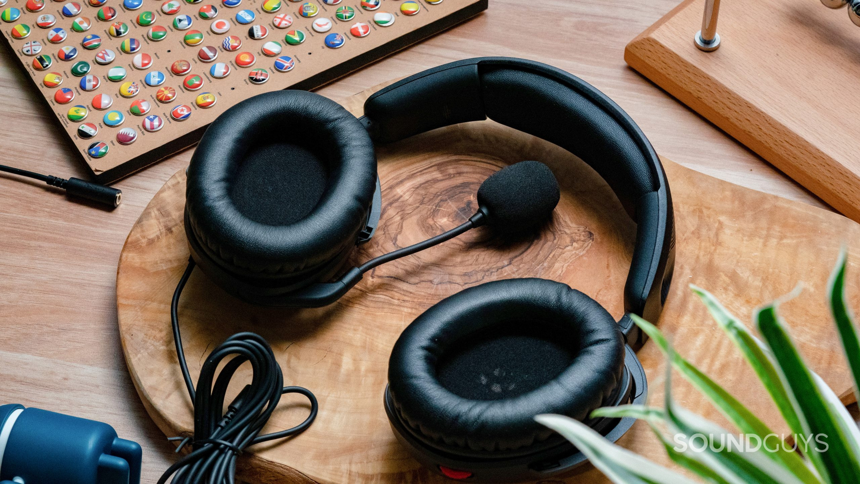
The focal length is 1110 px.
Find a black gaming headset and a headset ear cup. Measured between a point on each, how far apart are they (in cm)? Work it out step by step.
Black gaming headset: at (439, 357), depth ≈ 46.3 cm
Headset ear cup: at (524, 327), depth ≈ 47.2 cm
Offset across the image ≈ 3.8 cm
Depth offset = 47.2 - 46.3 = 0.9 cm
Straight-line distance = √(offset across the image² + depth offset²) = √(3.8² + 0.9²) = 3.9 cm
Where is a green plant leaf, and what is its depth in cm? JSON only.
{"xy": [727, 404], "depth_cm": 33.9}
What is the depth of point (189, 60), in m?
0.607
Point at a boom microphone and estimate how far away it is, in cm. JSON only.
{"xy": [496, 210], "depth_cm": 52.3}
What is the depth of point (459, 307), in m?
0.466
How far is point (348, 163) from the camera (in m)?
0.502
